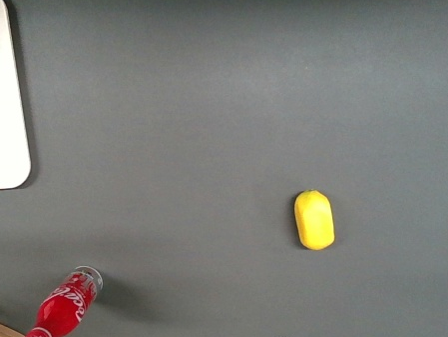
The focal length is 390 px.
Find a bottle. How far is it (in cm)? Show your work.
Position in the image: (61, 312)
Edge pixels: (49, 297), (79, 323)
Size in pixels = √((79 - 49)² + (323 - 297)²) = 40 px
True size ≈ 5.0 cm
Depth = focal length × true size / size in pixels = 390 × 5.0 / 40 = 48.8 cm
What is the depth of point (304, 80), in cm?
51.1
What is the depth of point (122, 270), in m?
0.58
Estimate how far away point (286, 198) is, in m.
0.54
